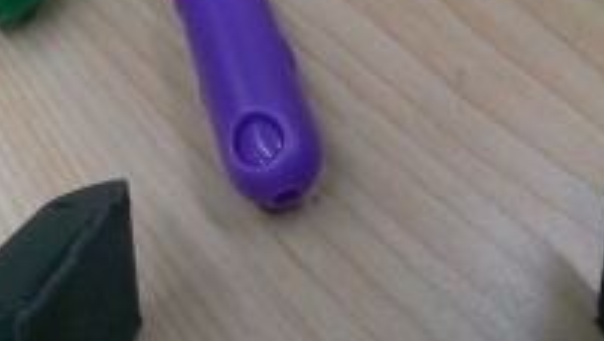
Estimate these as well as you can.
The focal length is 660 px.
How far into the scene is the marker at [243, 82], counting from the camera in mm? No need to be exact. About 108 mm from the camera.
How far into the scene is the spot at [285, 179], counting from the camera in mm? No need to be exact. About 104 mm from the camera.
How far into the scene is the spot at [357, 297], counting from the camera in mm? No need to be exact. About 105 mm from the camera.
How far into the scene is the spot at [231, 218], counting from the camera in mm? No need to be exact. About 112 mm from the camera.
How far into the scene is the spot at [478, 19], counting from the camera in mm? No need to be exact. About 132 mm from the camera.
